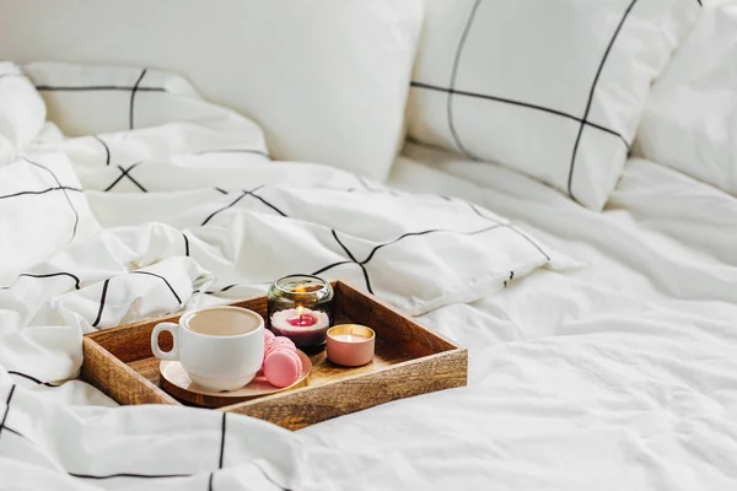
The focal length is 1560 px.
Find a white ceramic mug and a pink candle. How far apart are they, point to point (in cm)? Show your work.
White ceramic mug: pixel (216, 345), depth ≈ 152.4 cm
Pink candle: pixel (301, 325), depth ≈ 168.1 cm
Difference in the image plane ≈ 7.7 cm
Depth difference = 168.1 - 152.4 = 15.7 cm
Distance = √(difference in the image plane² + depth difference²) = √(7.7² + 15.7²) = 17.5 cm
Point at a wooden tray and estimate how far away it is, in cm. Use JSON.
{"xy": [328, 381], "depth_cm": 160.3}
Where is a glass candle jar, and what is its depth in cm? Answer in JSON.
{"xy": [301, 311], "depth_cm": 169.0}
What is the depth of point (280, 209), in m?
1.96
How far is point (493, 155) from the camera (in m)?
2.20
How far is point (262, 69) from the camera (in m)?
2.17
